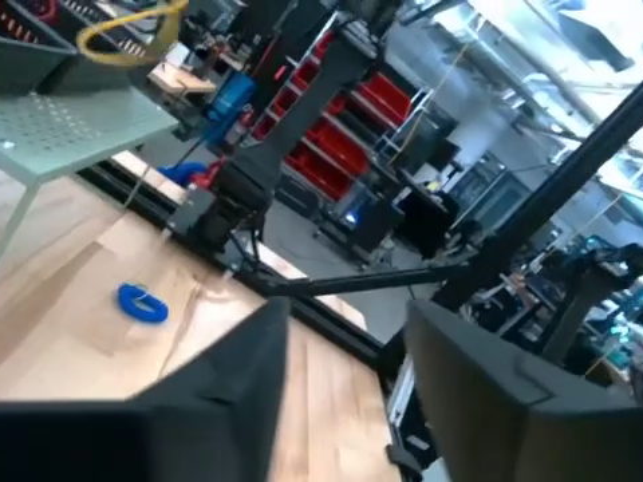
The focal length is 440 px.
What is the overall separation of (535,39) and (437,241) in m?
1.94

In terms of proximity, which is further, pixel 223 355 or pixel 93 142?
pixel 93 142

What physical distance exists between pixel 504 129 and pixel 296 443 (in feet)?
14.61

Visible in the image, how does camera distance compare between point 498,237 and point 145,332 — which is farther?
point 498,237

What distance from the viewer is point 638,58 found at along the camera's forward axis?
3.24 meters

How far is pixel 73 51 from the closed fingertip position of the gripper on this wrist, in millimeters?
345

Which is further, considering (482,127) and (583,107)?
(482,127)

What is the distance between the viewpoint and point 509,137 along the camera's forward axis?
14.157ft

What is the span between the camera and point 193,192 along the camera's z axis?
0.75 m

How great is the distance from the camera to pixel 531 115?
4.25 meters

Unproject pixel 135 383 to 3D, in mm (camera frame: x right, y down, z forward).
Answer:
(-169, 130, 387)

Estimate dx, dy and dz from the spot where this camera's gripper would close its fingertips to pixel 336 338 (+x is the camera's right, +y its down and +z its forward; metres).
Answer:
(0.018, 0.139, 0.602)

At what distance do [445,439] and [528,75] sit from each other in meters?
4.79

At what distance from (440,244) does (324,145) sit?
1.40m

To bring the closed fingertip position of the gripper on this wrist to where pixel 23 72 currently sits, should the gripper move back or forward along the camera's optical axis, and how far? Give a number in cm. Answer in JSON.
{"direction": "forward", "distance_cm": 19.6}

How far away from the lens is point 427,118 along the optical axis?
4303mm

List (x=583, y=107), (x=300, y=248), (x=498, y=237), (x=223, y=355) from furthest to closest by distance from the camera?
(x=583, y=107), (x=300, y=248), (x=498, y=237), (x=223, y=355)

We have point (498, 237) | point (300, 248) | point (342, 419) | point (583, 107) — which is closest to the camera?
point (342, 419)

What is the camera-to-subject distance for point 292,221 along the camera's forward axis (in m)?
3.77

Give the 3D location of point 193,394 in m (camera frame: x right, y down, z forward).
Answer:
(-0.018, 0.022, 0.061)

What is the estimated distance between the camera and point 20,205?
28.3 centimetres

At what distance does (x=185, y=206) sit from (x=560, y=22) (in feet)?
12.59

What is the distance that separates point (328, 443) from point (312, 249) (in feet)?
10.00

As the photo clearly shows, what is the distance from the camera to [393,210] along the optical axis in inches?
149.34

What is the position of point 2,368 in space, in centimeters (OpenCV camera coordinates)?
(-24.0, 9.6, 31.5)

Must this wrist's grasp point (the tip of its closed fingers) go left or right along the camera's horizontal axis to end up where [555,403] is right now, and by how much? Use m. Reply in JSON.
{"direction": "right", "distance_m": 0.024}

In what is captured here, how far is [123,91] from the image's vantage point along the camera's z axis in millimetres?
511
